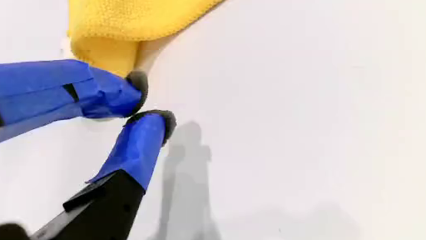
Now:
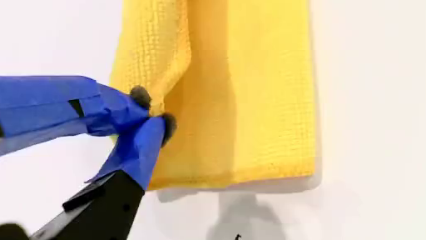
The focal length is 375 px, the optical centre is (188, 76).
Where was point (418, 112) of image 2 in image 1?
[233, 70]
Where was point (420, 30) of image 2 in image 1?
[241, 3]
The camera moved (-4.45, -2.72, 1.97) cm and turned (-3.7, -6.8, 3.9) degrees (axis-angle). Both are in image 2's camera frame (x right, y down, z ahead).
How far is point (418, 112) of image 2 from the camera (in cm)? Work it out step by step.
Same point in image 1: (233, 70)
Lens distortion: small
Without the rotation = (233, 70) rotated by (3.7, 6.8, -3.9) degrees = (278, 41)
Parallax in x = 278 - 418 = -140 px
Pixels from centre = 278 - 188 = 90 px
Depth = (focal length * move right - pixels from centre * move ahead) / parallax = (375 * (-4.45) - 90 * 1.97) / (-140) = (-1668.75 - 177.3) / (-140) = -1846.05 / (-140) = 13.2 cm
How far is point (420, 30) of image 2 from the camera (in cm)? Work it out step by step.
Same point in image 1: (241, 3)
Lens distortion: small
Without the rotation = (241, 3) rotated by (3.7, 6.8, -3.9) degrees = (282, -30)
Parallax in x = 282 - 420 = -138 px
Pixels from centre = 282 - 188 = 94 px
Depth = (focal length * move right - pixels from centre * move ahead) / parallax = (375 * (-4.45) - 94 * 1.97) / (-138) = (-1668.75 - 185.18) / (-138) = -1853.93 / (-138) = 13.4 cm
